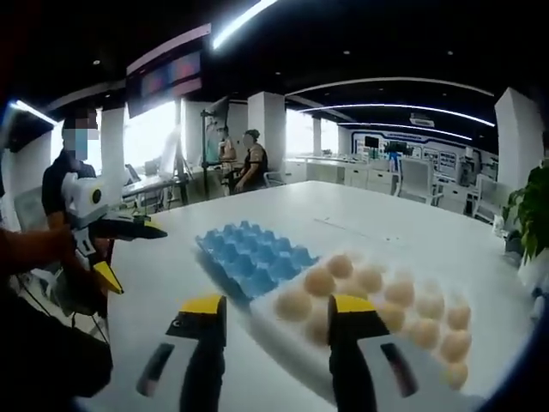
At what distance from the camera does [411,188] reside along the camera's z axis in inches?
61.15

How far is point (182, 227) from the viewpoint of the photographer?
49.0 centimetres

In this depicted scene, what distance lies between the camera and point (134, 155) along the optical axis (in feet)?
10.10

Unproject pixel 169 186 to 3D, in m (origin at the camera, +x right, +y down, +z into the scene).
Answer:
(-0.468, -0.111, 0.682)

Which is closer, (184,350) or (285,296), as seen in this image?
(184,350)

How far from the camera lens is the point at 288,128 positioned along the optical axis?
5.53 meters

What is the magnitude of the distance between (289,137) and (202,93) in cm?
314.4

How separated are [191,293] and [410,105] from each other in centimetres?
577.8

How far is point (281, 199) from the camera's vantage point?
0.78 meters

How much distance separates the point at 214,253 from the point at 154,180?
67.5 centimetres

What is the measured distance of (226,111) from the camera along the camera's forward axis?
5.231ft

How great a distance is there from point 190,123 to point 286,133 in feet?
8.66

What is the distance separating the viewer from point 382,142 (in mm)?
5753

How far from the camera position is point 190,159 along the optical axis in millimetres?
4116

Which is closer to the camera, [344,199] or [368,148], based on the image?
[344,199]

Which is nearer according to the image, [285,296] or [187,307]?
[187,307]

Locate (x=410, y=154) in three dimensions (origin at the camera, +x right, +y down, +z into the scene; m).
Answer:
(4.971, -2.160, 5.113)
